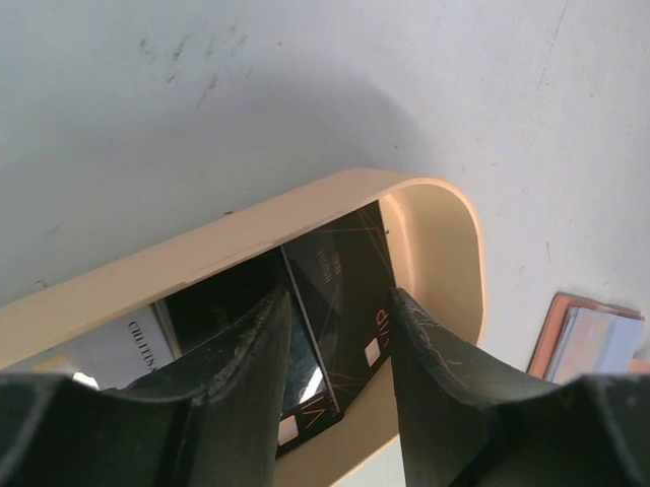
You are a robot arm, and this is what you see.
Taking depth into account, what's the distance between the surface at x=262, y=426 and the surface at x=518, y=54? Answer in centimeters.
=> 21.3
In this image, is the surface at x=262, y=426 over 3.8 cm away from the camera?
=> yep
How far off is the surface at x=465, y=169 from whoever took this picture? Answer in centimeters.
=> 21.6
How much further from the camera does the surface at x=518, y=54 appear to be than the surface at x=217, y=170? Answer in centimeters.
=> 6.3
